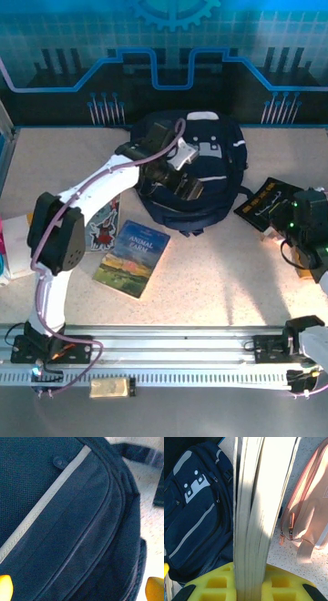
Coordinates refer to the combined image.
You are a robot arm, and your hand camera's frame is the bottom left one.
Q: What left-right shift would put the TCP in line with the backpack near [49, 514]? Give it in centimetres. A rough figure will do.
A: 3 cm to the left.
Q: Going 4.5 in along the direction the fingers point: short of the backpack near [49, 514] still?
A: No.
